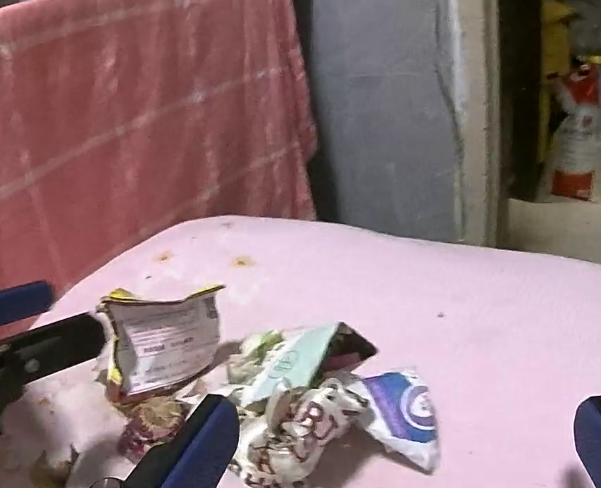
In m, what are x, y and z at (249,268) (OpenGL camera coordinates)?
(-0.035, -0.016, -0.290)

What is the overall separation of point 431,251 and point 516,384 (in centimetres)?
12.3

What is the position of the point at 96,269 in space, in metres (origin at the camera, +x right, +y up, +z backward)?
(-0.198, -0.020, -0.382)

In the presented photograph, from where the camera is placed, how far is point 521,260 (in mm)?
239

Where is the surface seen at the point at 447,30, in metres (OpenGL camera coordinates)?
(0.181, 0.293, -0.510)

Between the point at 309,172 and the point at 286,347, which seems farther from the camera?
the point at 309,172

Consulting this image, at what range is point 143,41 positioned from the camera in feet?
1.220

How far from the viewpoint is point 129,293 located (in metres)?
0.267

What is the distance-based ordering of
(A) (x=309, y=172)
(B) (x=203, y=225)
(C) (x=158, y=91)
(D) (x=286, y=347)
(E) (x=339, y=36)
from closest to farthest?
1. (D) (x=286, y=347)
2. (B) (x=203, y=225)
3. (C) (x=158, y=91)
4. (E) (x=339, y=36)
5. (A) (x=309, y=172)

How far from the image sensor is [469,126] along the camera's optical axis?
22.15 inches

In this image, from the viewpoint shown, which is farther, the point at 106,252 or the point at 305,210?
the point at 305,210

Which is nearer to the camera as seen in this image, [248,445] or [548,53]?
[248,445]

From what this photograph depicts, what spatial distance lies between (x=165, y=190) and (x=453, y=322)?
33.3cm

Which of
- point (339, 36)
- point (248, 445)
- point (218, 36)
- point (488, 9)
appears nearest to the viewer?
point (248, 445)

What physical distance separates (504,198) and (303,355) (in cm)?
64.6

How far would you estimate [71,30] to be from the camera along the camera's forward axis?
307 millimetres

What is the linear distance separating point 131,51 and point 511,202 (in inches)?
51.88

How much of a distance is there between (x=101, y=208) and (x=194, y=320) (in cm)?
22.8

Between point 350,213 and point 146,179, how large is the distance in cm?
40.5

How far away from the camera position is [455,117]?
1.853 ft

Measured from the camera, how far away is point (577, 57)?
3.815 feet

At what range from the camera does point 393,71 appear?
57.8 centimetres

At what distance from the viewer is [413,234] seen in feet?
2.281
